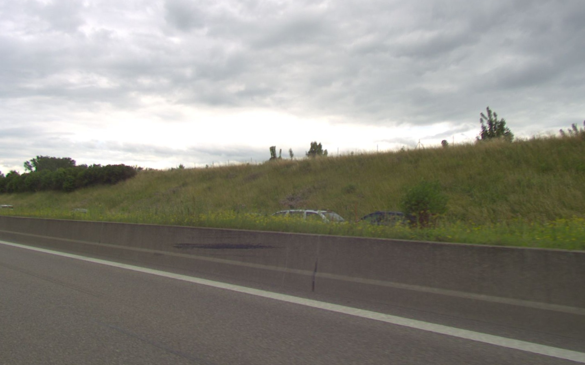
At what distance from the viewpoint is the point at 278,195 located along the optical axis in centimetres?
5015

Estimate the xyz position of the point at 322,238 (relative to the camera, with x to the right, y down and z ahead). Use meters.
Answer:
(0.49, 0.90, 6.68)

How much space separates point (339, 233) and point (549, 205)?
29472mm

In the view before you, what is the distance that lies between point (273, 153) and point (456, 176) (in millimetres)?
39963

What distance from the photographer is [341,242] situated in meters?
6.46

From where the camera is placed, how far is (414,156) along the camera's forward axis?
45136 mm

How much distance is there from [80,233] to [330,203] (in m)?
32.8

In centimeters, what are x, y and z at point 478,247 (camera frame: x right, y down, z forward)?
(234, 80, 526)

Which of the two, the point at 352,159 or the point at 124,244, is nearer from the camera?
the point at 124,244

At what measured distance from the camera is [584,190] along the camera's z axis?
31013 mm

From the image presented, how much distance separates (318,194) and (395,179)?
867 centimetres

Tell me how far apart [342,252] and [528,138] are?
40.0m

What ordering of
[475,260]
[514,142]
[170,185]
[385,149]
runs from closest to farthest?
[475,260] → [514,142] → [385,149] → [170,185]

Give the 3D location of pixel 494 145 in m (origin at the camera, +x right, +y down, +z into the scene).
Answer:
(19.74, -3.53, 41.23)

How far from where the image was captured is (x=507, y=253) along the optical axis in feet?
16.5

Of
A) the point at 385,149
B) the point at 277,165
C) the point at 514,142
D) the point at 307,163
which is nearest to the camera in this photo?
the point at 514,142

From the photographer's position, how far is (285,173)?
5548 centimetres

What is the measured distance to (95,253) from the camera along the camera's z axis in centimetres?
1121

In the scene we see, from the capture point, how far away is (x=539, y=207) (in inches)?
1215

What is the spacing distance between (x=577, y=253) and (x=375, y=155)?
4534 cm

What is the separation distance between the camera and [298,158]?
57491mm

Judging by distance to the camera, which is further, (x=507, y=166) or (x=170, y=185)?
(x=170, y=185)

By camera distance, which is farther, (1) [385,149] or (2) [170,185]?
(2) [170,185]
